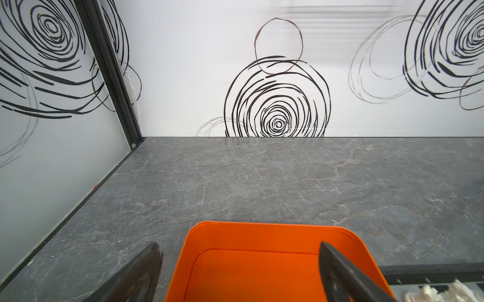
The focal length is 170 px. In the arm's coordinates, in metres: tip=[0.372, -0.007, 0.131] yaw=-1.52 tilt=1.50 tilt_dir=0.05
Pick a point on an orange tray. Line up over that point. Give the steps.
Orange tray: at (242, 261)
Going straight down, the gripper lands: below the picture
Error right in the picture ≈ 0.004 m
Error up in the picture ≈ 0.060 m
Picture right, in the arm's axes = (cos(yaw), sin(yaw)) = (cos(-1.52), sin(-1.52)) = (0.051, -0.999)
Picture up, in the arm's axes = (-sin(yaw), cos(yaw)) = (0.999, 0.051)
Move = error right × picture right + error up × picture up = 0.004 × (0.051, -0.999) + 0.060 × (0.999, 0.051) = (0.060, -0.001) m
Goal = tip + move = (0.372, -0.007) + (0.060, -0.001) = (0.432, -0.008) m
Length of the move = √(0.060² + (-0.001)²) = 0.060 m
Lined up already (within 0.02 m)? 0.060 ≥ 0.02, so no
